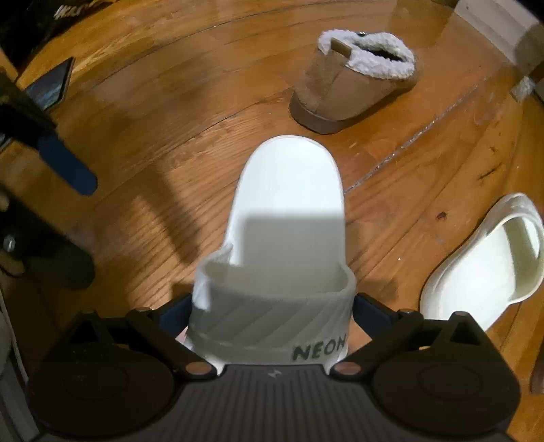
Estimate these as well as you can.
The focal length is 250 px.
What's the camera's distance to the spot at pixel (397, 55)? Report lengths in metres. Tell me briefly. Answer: 0.179 meters.
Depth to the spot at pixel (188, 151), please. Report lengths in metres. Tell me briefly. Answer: Depth: 0.198 meters.
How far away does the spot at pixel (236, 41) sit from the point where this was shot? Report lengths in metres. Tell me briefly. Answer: Looks like 0.248 meters.
